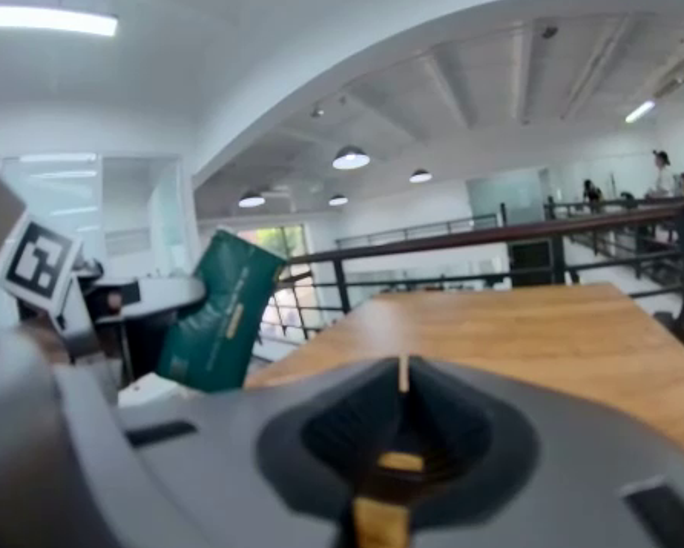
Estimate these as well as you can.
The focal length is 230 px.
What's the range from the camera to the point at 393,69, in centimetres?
Close to 287.5 cm.
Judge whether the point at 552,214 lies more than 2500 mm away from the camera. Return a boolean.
true
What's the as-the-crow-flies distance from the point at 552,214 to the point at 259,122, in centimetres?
About 656.6 cm apart.
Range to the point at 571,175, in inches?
It's about 141.9 in away.
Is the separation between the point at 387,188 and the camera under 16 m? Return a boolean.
true
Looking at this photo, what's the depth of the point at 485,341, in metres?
Maybe 0.489 m.
